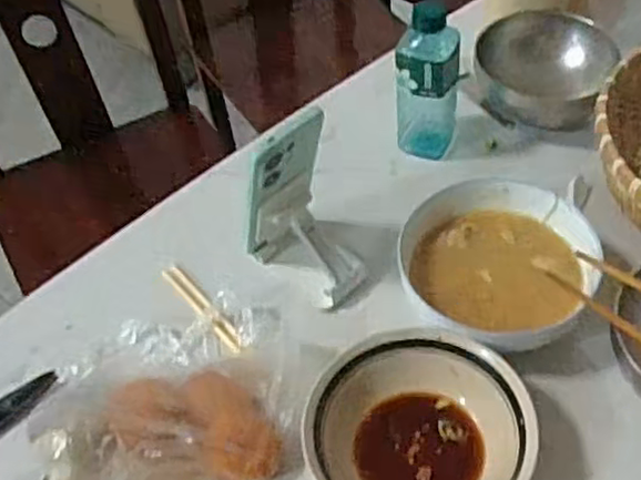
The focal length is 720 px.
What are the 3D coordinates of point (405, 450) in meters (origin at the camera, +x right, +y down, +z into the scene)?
(0.067, 0.167, 0.547)

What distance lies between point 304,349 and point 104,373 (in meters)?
0.172

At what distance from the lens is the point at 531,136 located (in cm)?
79.0

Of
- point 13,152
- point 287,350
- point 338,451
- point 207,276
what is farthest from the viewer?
point 13,152

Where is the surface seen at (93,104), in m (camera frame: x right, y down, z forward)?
(-0.400, -0.235, 1.368)

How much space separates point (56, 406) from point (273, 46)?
120.6 cm

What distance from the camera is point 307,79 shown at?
5.961ft

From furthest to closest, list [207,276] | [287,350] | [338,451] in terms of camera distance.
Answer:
[207,276]
[287,350]
[338,451]

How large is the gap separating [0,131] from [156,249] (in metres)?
1.064

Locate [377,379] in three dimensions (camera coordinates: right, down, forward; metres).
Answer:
(0.047, 0.114, 0.568)

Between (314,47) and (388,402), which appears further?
(314,47)

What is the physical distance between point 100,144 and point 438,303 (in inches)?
37.55

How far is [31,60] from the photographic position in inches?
50.68

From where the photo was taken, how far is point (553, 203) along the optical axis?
0.637m

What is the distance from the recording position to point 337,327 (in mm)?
644

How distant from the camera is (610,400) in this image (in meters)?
0.581

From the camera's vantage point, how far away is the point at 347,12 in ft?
5.377

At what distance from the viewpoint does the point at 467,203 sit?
2.220 feet

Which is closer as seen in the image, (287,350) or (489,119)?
(287,350)

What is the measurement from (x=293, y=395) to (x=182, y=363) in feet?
0.392

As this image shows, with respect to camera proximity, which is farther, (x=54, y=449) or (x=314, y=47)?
(x=314, y=47)

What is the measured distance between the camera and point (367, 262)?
70.3 centimetres

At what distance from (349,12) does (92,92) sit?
23.51 inches
